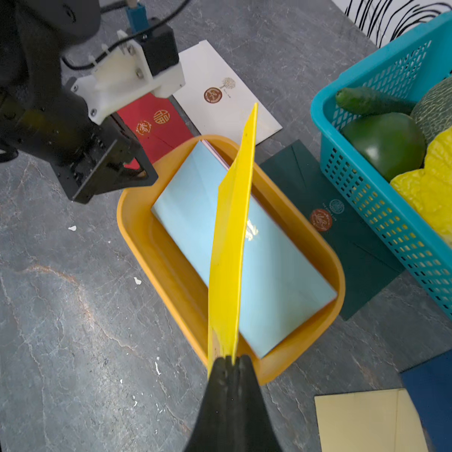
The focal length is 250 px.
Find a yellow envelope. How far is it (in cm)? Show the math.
Position in the image: (370, 421)
Edges: (319, 428), (419, 419)
Apparent span = √((419 − 319)² + (428 − 419)²) = 100 px
True span ≈ 10.8 cm
Depth = focal length × true span ÷ apparent span = 250 × 10.8 ÷ 100 = 27.0 cm
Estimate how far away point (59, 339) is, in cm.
30.1
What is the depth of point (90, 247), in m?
0.336
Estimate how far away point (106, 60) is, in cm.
19.6
